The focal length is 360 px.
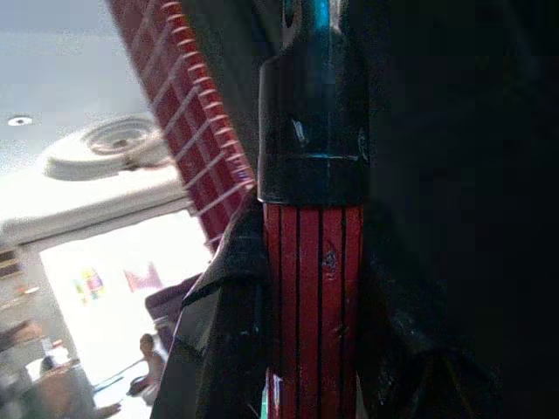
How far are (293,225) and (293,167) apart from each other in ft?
0.036

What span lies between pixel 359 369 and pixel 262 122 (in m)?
0.052

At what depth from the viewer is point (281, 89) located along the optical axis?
0.067 metres

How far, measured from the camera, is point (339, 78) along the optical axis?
0.064m

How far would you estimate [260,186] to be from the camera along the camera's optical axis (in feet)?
0.232

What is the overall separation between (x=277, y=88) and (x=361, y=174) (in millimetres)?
23

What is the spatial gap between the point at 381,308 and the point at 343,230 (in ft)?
0.050

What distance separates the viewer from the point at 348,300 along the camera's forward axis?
2.68 inches

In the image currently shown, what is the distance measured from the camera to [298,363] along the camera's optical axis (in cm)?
7.2

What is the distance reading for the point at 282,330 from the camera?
7.2 centimetres

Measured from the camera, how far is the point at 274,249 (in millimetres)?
69

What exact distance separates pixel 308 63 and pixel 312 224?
29mm

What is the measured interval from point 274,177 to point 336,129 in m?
0.014

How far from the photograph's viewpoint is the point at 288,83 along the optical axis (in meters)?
0.066

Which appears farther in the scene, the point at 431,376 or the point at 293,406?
the point at 293,406

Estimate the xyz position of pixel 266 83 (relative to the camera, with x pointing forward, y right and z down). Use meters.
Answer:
(0.070, -0.003, -0.025)

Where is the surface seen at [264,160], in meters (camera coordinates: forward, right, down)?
(0.070, -0.003, -0.009)

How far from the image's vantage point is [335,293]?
67 mm

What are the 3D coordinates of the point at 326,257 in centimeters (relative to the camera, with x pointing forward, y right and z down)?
(6.6, 0.8, 0.9)
